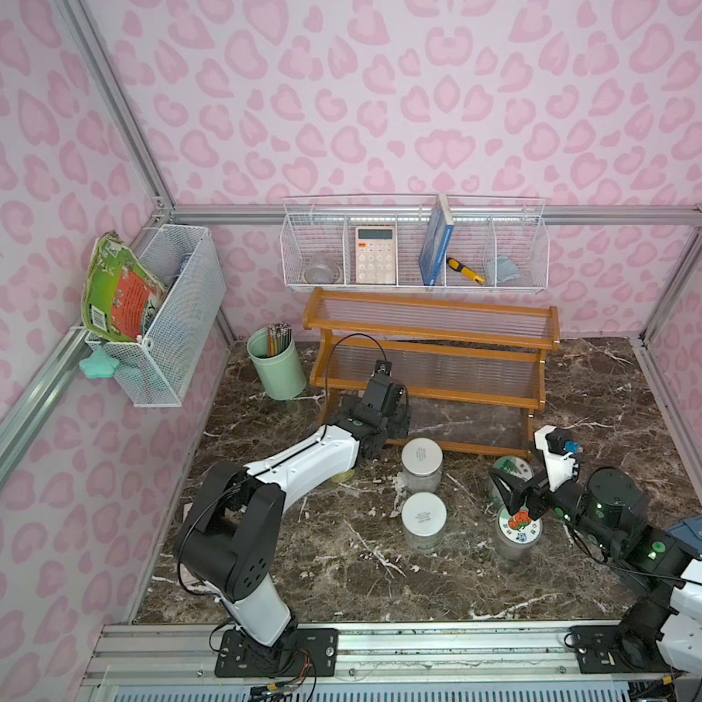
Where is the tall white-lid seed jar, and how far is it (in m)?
(422, 457), 0.881 m
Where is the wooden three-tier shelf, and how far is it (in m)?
(468, 378), 1.145 m
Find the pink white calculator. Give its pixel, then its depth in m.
(375, 248), 0.956 m
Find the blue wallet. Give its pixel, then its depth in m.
(701, 532), 0.857 m
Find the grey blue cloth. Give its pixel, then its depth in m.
(506, 270), 1.025 m
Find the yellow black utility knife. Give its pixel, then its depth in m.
(453, 262), 1.000 m
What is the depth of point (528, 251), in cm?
102.6
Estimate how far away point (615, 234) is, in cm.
103.6
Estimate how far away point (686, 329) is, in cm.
111.9
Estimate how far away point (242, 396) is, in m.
1.11
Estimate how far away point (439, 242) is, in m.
0.88
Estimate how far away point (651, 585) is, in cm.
55.3
